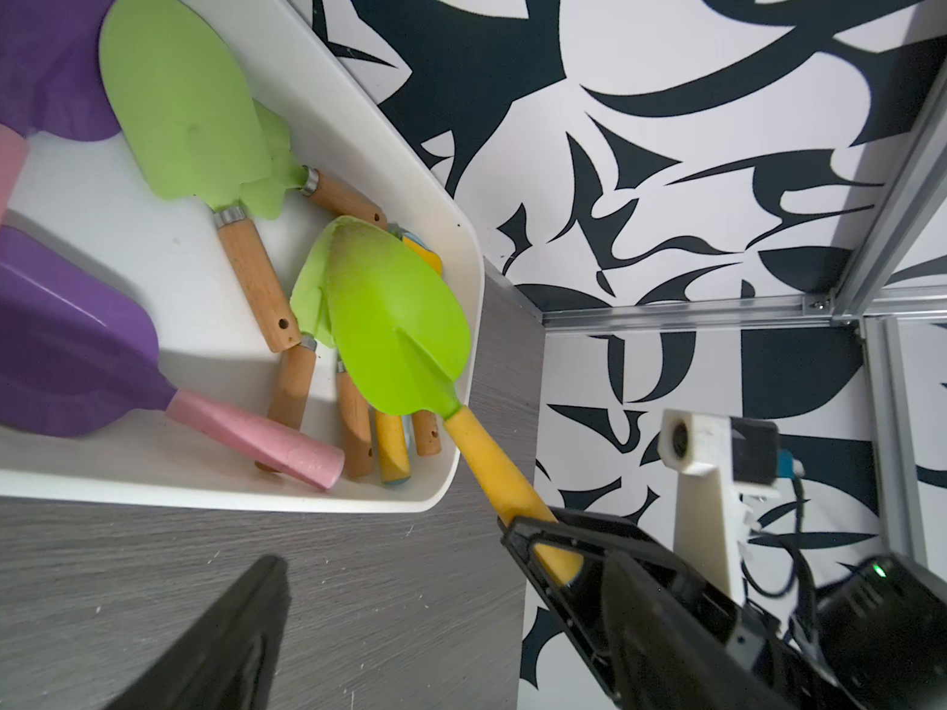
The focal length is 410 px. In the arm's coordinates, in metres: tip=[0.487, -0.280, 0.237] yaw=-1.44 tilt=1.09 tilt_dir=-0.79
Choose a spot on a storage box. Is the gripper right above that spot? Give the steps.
Storage box: pixel (86, 205)
Going straight down, the gripper lands at: (161, 498)
Error right in the image ~ -0.017 m
Error up in the image ~ 0.128 m
Image right, in the arm's axes = (cos(yaw), sin(yaw)) = (cos(-1.44), sin(-1.44)) = (0.130, -0.991)
Image up, in the arm's axes = (-sin(yaw), cos(yaw)) = (0.991, 0.130)
Move = error right * image right + error up * image up = -0.017 * (0.130, -0.991) + 0.128 * (0.991, 0.130) = (0.125, 0.033) m
Goal = tip + move = (0.487, -0.280) + (0.125, 0.033) = (0.612, -0.247) m
Length of the move = sqrt(0.125**2 + 0.033**2) = 0.129 m
Lined up (within 0.02 m)? 0.129 >= 0.02, so no
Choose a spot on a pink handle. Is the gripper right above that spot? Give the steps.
Pink handle: pixel (248, 432)
Going straight down, the gripper lands at: (161, 498)
Error right in the image ~ 0.050 m
Error up in the image ~ 0.021 m
Image right, in the arm's axes = (cos(yaw), sin(yaw)) = (cos(-1.44), sin(-1.44)) = (0.130, -0.991)
Image up, in the arm's axes = (-sin(yaw), cos(yaw)) = (0.991, 0.130)
Move = error right * image right + error up * image up = 0.050 * (0.130, -0.991) + 0.021 * (0.991, 0.130) = (0.027, -0.047) m
Goal = tip + move = (0.487, -0.280) + (0.027, -0.047) = (0.514, -0.327) m
Length of the move = sqrt(0.027**2 + (-0.047)**2) = 0.054 m
Lined up (within 0.02 m)? 0.054 >= 0.02, so no
